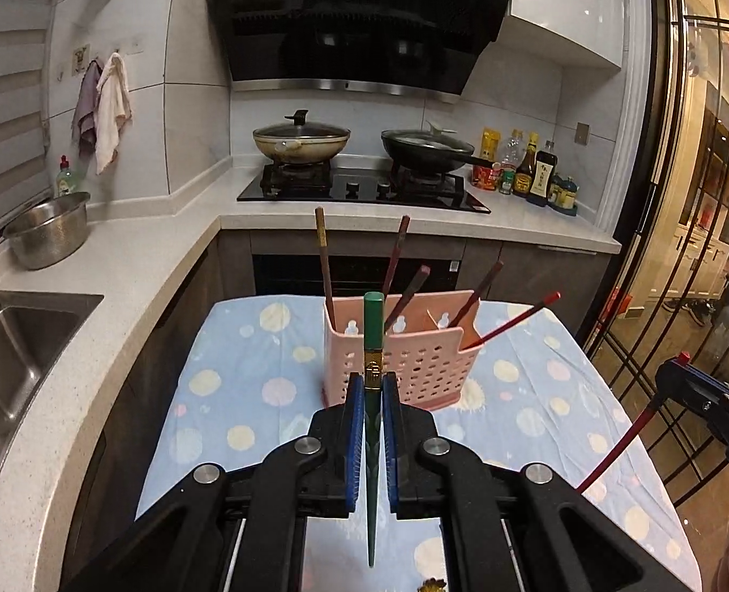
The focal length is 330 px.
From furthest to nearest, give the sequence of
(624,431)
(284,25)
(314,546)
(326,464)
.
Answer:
(284,25)
(624,431)
(314,546)
(326,464)

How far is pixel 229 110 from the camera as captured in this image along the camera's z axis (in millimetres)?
1102

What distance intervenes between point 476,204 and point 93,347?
1.032 metres

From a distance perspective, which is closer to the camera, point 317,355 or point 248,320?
point 317,355

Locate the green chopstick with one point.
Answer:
[373,334]

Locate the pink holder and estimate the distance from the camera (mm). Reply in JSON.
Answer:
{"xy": [415, 361], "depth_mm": 341}

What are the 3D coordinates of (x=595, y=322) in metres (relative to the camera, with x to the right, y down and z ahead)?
(0.959, 0.109, 1.133)

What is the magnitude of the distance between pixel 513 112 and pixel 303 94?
0.905 metres

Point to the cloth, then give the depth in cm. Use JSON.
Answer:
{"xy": [243, 377], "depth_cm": 42.4}

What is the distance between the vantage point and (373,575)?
0.751ft

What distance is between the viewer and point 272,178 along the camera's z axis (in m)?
0.975

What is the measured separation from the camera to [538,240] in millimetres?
889

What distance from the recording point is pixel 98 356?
13.16 inches

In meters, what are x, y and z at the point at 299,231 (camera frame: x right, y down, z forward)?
(-0.166, -0.166, 0.827)

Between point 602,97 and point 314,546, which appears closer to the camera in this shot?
point 314,546

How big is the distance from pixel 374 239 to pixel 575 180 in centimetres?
97.3

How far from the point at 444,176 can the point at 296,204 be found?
545 millimetres

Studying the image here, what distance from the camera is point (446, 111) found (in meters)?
1.189

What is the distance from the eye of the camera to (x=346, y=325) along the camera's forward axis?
1.219ft

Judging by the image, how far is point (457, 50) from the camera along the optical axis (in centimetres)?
89.8
